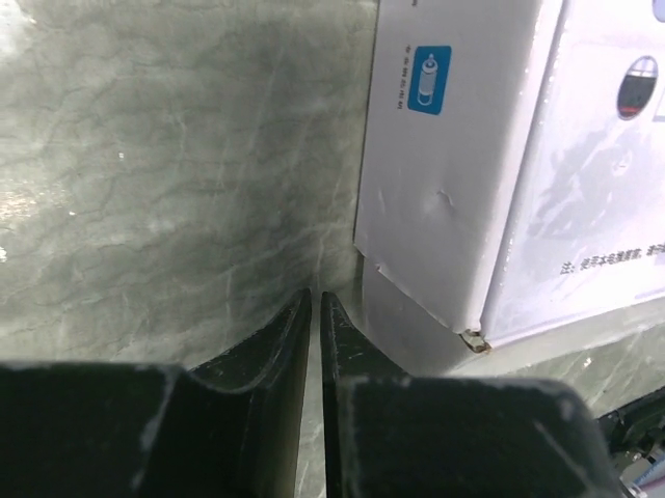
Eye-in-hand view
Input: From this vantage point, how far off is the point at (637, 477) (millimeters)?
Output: 436mm or so.
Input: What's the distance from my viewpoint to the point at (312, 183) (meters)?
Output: 0.135m, roughly.
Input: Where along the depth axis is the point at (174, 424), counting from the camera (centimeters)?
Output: Maybe 3.1cm.
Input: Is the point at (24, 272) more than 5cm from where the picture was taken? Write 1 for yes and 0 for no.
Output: 1
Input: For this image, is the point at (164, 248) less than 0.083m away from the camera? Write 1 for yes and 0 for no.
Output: 0
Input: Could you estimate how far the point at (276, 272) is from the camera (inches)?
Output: Looks like 5.6in.
